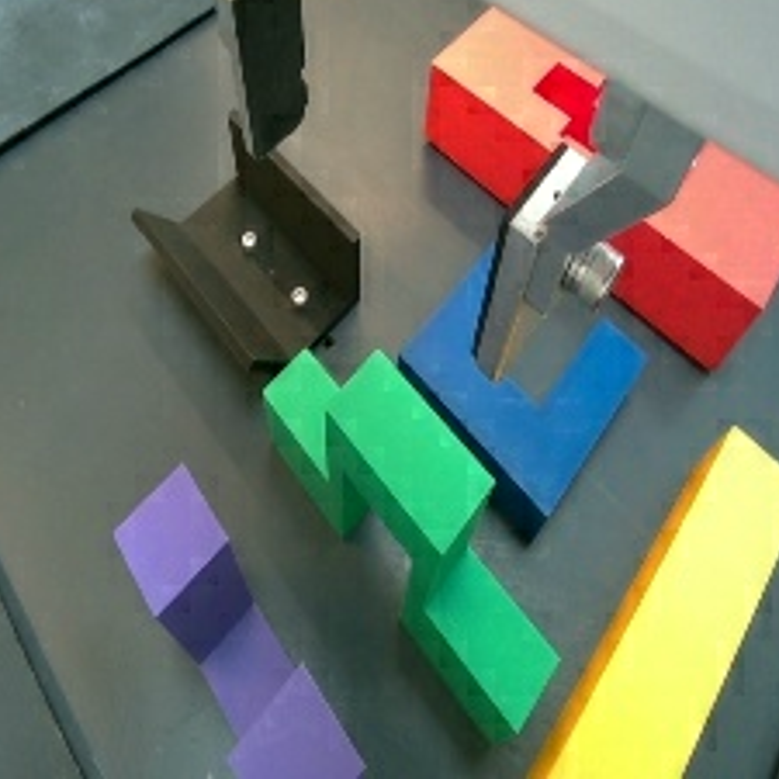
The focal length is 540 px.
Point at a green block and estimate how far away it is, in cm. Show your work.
Location: (489, 656)
Endpoints: (444, 675), (525, 615)
Size in pixels = √((525 - 444)² + (675 - 615)²) = 101 px
Real size ≈ 4.2 cm
Distance = focal length × real size / size in pixels = 540 × 4.2 / 101 = 22.5 cm
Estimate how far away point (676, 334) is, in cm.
33.0
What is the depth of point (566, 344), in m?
0.338
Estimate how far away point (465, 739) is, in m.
0.249
